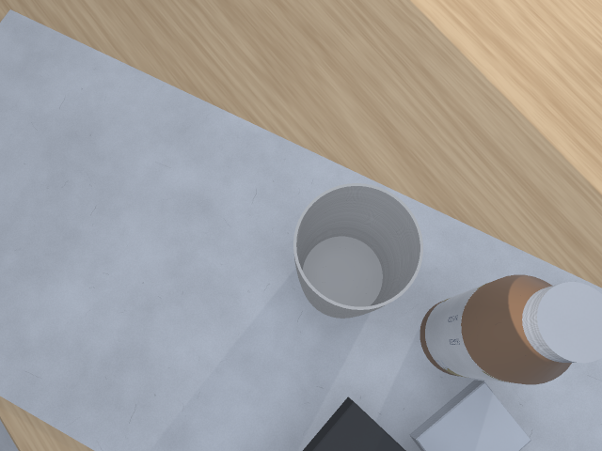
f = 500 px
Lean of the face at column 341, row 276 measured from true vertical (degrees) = 90 deg
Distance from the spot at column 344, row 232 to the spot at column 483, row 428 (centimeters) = 14.6 centimeters
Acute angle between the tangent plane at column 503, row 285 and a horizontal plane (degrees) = 68 deg
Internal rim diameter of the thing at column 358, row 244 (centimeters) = 6.0 centimeters
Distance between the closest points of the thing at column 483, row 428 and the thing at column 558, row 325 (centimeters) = 0.4 centimeters
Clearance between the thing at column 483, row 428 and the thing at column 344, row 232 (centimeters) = 7.5 centimeters
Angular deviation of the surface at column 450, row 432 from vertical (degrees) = 90 deg
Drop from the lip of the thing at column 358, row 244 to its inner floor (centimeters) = 9.6 centimeters
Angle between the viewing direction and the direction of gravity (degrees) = 15 deg
